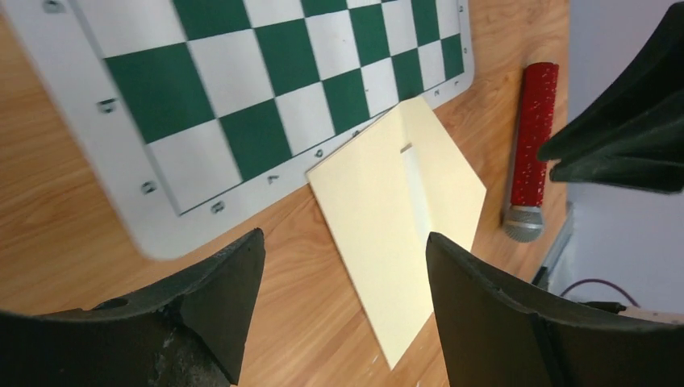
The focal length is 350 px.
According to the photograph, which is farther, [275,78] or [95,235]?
[275,78]

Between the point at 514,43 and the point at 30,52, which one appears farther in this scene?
the point at 514,43

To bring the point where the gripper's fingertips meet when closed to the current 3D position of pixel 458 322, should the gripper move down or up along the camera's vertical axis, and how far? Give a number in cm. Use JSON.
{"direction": "down", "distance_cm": 2.1}

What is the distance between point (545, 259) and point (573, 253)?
0.235 metres

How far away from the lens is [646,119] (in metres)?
0.215

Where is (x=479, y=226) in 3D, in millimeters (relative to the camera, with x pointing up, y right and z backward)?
(-36, 161, -427)

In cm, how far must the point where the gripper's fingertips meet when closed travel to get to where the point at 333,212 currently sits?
9.5

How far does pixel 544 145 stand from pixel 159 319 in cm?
27.9

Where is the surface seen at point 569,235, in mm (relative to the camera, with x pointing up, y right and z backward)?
(-87, 502, -783)

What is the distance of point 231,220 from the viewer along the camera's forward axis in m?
0.191

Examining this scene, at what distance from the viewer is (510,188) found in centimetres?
48.4

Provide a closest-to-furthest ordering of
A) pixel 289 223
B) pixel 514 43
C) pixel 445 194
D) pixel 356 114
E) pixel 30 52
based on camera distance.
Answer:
pixel 30 52, pixel 289 223, pixel 356 114, pixel 445 194, pixel 514 43

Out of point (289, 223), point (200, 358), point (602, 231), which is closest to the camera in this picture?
point (200, 358)

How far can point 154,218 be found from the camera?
16.3 centimetres

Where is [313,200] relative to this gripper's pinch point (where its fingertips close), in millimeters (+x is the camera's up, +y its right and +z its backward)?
(15, -22, -82)

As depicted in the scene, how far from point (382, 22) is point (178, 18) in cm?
14.7

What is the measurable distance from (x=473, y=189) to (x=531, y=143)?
0.567 ft

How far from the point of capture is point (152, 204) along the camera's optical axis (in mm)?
161

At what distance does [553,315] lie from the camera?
0.068 metres

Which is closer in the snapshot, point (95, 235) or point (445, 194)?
point (95, 235)

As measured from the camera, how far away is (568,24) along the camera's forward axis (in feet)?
1.872

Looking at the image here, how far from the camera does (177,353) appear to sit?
72 millimetres

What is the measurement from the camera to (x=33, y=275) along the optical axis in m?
0.135

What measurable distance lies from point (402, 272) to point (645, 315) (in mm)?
405

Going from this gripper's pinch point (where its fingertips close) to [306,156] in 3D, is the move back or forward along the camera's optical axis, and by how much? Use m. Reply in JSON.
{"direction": "forward", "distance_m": 0.071}

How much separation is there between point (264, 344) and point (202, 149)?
0.419ft

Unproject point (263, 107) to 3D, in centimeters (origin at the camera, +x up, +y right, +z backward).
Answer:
(5.0, -4.7, -19.4)
